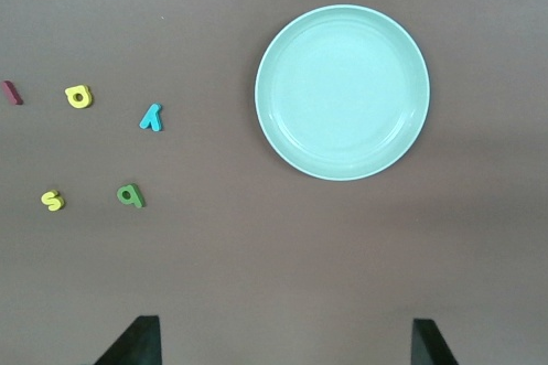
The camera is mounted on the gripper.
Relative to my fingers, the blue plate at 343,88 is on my right.
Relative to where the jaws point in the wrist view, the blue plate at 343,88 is 118 millimeters up.
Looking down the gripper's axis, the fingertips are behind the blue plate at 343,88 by 354 millimeters.
